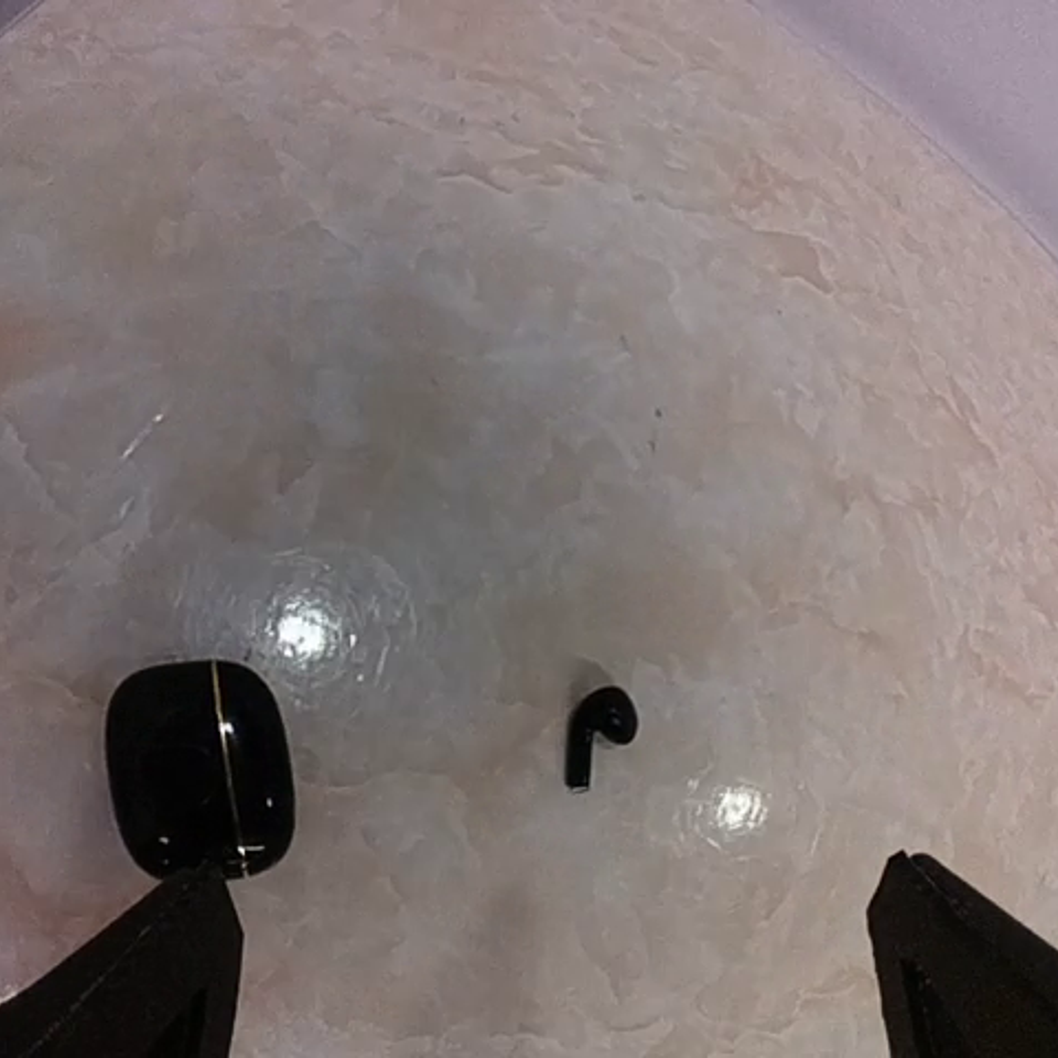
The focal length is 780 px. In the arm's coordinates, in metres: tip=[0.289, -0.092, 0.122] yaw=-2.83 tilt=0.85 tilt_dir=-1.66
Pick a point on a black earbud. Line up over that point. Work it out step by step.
Black earbud: pixel (611, 715)
Going straight down, the gripper lands at: (378, 842)
Error right in the image ≈ 0.065 m
Error up in the image ≈ 0.035 m
Image right, in the arm's axes = (cos(yaw), sin(yaw)) = (cos(-2.83), sin(-2.83)) = (-0.952, -0.307)
Image up, in the arm's axes = (-sin(yaw), cos(yaw)) = (0.307, -0.952)
Move = error right × image right + error up × image up = 0.065 × (-0.952, -0.307) + 0.035 × (0.307, -0.952) = (-0.051, -0.053) m
Target = tip + move = (0.289, -0.092) + (-0.051, -0.053) = (0.238, -0.145) m
Distance to move = √((-0.051)² + (-0.053)²) = 0.074 m
Already lined up (within 0.02 m)? 0.074 ≥ 0.02, so no
